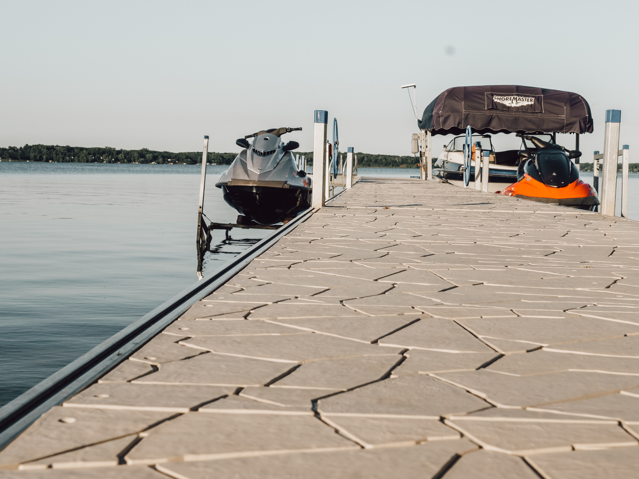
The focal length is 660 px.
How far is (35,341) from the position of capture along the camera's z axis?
21.1ft

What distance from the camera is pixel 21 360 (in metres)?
5.77

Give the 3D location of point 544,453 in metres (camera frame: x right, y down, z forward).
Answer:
(0.58, 0.55, 1.67)

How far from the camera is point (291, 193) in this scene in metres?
13.7

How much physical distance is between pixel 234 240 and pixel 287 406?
47.0 feet

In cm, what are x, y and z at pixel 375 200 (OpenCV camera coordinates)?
(109, -75, 1275)

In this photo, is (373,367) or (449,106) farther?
(449,106)

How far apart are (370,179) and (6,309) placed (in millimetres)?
20576

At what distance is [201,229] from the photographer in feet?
43.2

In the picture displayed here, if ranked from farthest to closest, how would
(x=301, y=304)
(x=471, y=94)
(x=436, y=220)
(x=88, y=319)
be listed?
1. (x=471, y=94)
2. (x=436, y=220)
3. (x=88, y=319)
4. (x=301, y=304)

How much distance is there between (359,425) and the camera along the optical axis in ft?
6.05

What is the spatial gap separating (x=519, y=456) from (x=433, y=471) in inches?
9.9

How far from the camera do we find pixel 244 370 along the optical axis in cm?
234

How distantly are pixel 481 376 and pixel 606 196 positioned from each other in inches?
343

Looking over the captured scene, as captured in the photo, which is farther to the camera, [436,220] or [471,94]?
[471,94]

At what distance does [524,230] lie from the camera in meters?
7.59

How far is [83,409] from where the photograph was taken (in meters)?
1.93

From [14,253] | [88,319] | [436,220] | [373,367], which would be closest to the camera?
[373,367]

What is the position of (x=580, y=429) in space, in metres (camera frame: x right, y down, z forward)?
(0.73, 0.53, 1.82)

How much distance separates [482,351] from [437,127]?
1640 cm

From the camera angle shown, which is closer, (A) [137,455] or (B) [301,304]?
(A) [137,455]

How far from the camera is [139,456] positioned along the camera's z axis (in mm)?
1618

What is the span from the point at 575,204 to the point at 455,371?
42.8 ft
